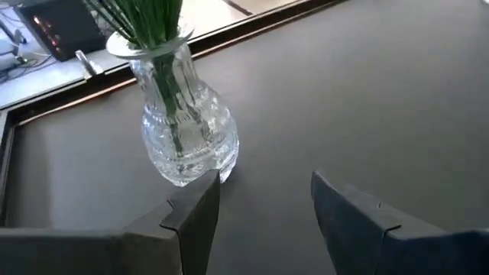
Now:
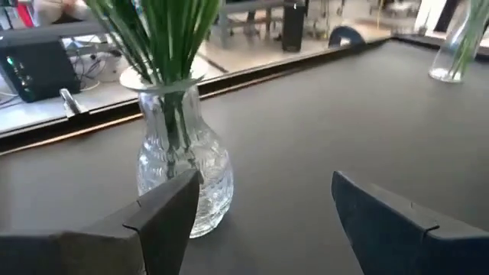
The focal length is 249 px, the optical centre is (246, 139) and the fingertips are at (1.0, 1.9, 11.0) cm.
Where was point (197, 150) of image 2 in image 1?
[195, 111]
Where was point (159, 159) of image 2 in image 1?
[161, 122]
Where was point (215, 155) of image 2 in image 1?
[214, 114]
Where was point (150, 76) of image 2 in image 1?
[137, 39]
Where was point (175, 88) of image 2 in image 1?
[162, 50]
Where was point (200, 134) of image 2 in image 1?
[197, 95]
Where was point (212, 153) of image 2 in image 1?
[211, 113]
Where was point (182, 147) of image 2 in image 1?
[180, 110]
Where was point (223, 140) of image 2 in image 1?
[230, 95]
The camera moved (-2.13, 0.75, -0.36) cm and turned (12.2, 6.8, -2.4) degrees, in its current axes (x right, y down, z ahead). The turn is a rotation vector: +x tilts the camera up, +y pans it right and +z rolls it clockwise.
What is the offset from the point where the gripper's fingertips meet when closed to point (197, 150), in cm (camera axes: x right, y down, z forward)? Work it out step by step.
Match in image 1: (195, 111)
Lens distortion: small
Corrected for the turn = (195, 111) rotated by (-12.2, -6.8, 2.4) degrees = (163, 161)
Parallax in x = 163 − 197 = -34 px
Pixels from centre = 163 − 246 = -83 px
Depth = (focal length × move right − pixels from centre × move ahead) / parallax = (249 × (-2.13) − (-83) × (-0.36)) / (-34) = (-530.37 − 29.88) / (-34) = -560.25 / (-34) = 16.5 cm
Right of the camera = (x − centre x) × depth / focal length = (197 − 246) × 16.5 / 249 = -3.2 cm
Down from the camera = (y − centre y) × depth / focal length = (150 − 139) × 16.5 / 249 = 0.7 cm
From the fingertips = (right, down, depth) − fingertips = (-3.2, 0.7, 16.5) − (1.0, 1.9, 11.0) = (-4.2, -1.2, 5.5) cm
Between the fingers? no
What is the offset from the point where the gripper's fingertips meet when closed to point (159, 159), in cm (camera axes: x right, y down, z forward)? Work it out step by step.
Match in image 1: (161, 122)
Lens distortion: small
Corrected for the turn = (161, 122) rotated by (-12.2, -6.8, 2.4) degrees = (125, 171)
Parallax in x = 125 − 159 = -34 px
Pixels from centre = 125 − 246 = -121 px
Depth = (focal length × move right − pixels from centre × move ahead) / parallax = (249 × (-2.13) − (-121) × (-0.36)) / (-34) = (-530.37 − 43.56) / (-34) = -573.93 / (-34) = 16.9 cm
Right of the camera = (x − centre x) × depth / focal length = (159 − 246) × 16.9 / 249 = -5.9 cm
Down from the camera = (y − centre y) × depth / focal length = (159 − 139) × 16.9 / 249 = 1.4 cm
From the fingertips = (right, down, depth) − fingertips = (-5.9, 1.4, 16.9) − (1.0, 1.9, 11.0) = (-6.9, -0.5, 5.9) cm
Between the fingers? no
